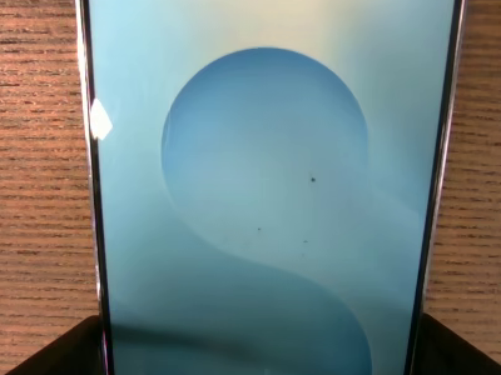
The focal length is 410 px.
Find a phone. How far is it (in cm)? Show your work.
Location: (267, 73)
Opposite edges: (92, 193), (439, 193)
Size in pixels = 439 - 92 = 347 px
True size ≈ 7.0 cm
Distance from the camera = focal length × true size / size in pixels = 410 × 7.0 / 347 = 8.3 cm
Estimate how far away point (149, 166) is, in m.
0.080
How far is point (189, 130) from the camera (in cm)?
7.9
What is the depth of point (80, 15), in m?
0.081
